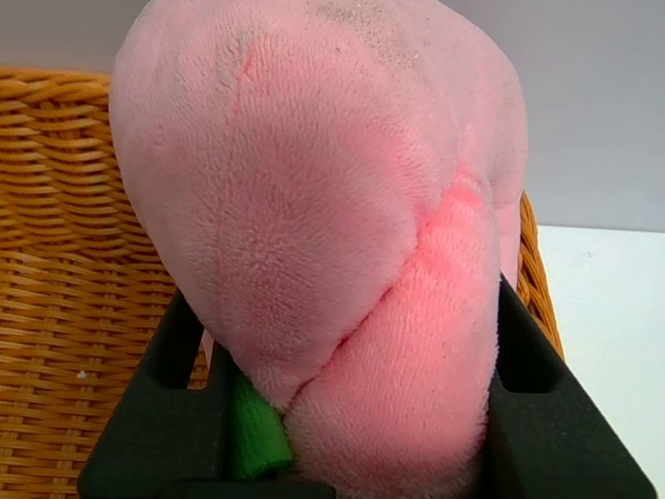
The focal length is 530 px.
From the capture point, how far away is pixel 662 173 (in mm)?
275

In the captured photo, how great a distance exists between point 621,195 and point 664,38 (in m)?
0.111

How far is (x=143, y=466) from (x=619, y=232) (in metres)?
0.312

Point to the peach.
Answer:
(323, 221)

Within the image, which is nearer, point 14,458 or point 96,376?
point 14,458

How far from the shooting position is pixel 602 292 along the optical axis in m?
0.293

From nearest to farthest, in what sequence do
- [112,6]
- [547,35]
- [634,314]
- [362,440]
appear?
[362,440], [112,6], [547,35], [634,314]

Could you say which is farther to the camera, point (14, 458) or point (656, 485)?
point (656, 485)

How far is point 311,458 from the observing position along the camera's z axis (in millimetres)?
81

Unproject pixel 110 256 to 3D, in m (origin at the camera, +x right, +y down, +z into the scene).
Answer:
(-0.103, 0.003, 0.236)

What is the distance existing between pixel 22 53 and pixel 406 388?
184mm

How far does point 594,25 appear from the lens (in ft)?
0.621

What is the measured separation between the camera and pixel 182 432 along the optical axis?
76mm

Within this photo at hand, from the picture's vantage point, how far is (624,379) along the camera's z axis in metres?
0.270

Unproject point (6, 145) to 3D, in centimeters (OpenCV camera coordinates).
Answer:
(-12.1, -3.9, 18.6)

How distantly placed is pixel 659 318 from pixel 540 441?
25.6 centimetres

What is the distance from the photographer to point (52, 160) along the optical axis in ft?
0.634

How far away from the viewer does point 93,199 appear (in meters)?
0.210
